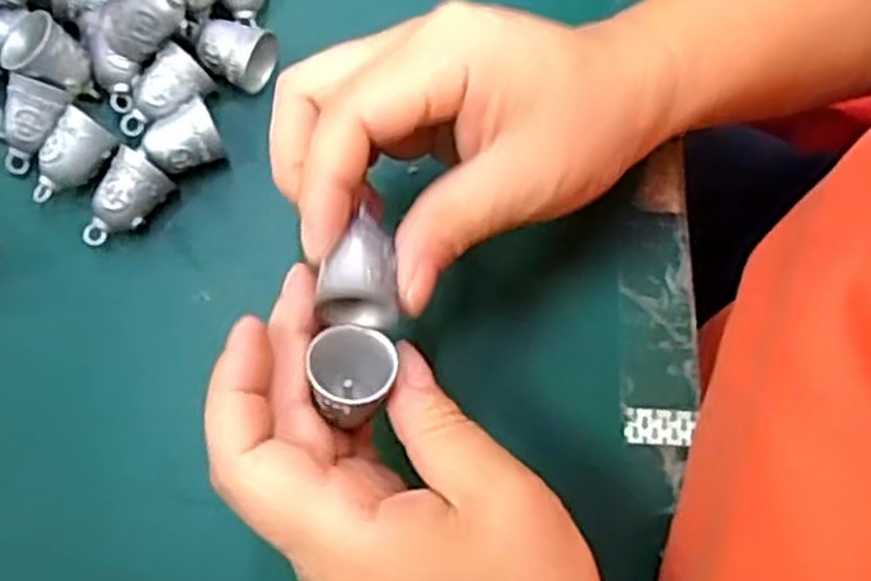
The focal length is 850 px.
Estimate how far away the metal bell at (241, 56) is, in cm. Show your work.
Edge pixels: (196, 55), (278, 55)
True size ≈ 3.2 cm
Apparent size = 278 − 196 = 82 px
Distance = focal length × true size / apparent size = 850 × 3.2 / 82 = 33.2 cm
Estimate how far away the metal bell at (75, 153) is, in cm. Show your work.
Edge pixels: (91, 117), (37, 202)
True size ≈ 3.8 cm
Apparent size = √((91 − 37)² + (202 − 117)²) = 101 px
Distance = focal length × true size / apparent size = 850 × 3.8 / 101 = 32.0 cm
